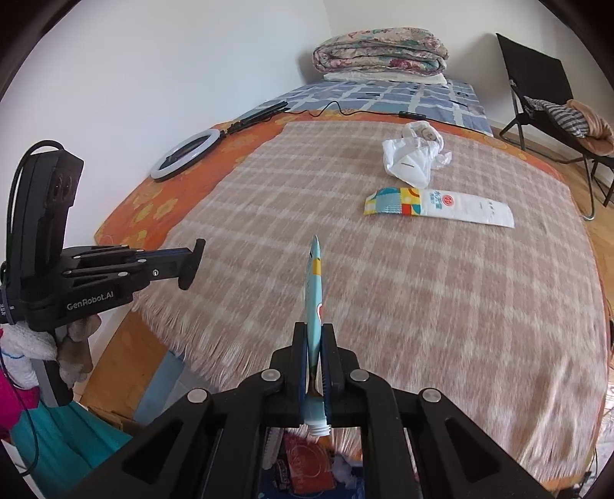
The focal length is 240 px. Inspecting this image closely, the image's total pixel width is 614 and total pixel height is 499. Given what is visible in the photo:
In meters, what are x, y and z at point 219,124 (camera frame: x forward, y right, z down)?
(0.773, -0.360, -0.569)

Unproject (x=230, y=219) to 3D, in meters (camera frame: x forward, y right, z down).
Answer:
(0.316, -0.111, -0.067)

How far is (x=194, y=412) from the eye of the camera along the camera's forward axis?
53 mm

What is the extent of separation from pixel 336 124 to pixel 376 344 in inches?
18.17

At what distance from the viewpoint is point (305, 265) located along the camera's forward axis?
9.47 inches

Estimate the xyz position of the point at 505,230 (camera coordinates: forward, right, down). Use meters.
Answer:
(0.213, 0.242, -0.044)

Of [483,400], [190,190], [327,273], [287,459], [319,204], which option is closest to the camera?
[483,400]

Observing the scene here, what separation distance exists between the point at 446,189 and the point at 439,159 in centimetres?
5.0

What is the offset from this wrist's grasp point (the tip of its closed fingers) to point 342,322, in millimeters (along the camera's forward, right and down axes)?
(69, 28, 11)

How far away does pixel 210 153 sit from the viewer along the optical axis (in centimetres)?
54.9

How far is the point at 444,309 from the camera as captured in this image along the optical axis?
18.2cm

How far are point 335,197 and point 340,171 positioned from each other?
0.209 ft

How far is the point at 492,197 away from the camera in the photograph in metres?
0.248

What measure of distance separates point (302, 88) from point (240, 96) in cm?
42.4

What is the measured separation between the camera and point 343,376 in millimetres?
73

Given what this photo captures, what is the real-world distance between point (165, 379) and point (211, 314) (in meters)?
0.471

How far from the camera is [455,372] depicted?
0.150 meters

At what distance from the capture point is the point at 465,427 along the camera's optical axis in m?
0.043

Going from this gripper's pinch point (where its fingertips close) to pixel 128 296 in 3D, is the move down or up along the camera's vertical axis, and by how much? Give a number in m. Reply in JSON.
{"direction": "up", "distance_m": 0.018}

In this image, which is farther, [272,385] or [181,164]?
[181,164]

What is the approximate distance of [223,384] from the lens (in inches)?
7.23

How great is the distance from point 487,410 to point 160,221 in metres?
0.555

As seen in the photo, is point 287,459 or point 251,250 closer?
point 251,250

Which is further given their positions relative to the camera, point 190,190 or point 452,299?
point 190,190

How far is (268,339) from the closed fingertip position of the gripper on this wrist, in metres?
0.088

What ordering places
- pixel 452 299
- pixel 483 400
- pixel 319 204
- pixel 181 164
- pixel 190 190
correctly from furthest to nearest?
pixel 181 164
pixel 190 190
pixel 319 204
pixel 452 299
pixel 483 400

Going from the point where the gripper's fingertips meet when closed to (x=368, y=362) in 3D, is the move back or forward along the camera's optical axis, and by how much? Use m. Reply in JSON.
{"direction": "forward", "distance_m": 0.044}
